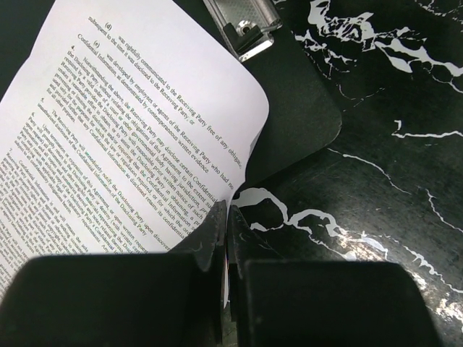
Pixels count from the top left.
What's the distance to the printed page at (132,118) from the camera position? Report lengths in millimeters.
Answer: 174
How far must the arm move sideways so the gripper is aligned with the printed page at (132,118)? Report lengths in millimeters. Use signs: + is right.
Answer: -60
